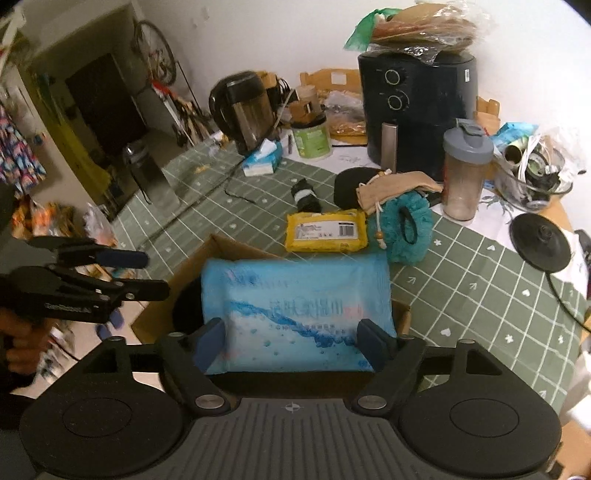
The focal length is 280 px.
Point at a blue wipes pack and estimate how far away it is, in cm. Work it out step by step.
Pixel: (295, 310)
Opposite edges: (296, 260), (300, 371)
Apparent span = √((300 - 296)² + (371 - 260)²) = 111 px
True span ≈ 6.2 cm
Depth = focal length · true span / apparent span = 280 · 6.2 / 111 = 15.6 cm
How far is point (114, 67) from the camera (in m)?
2.988
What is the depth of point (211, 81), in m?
1.597
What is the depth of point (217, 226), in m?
0.613
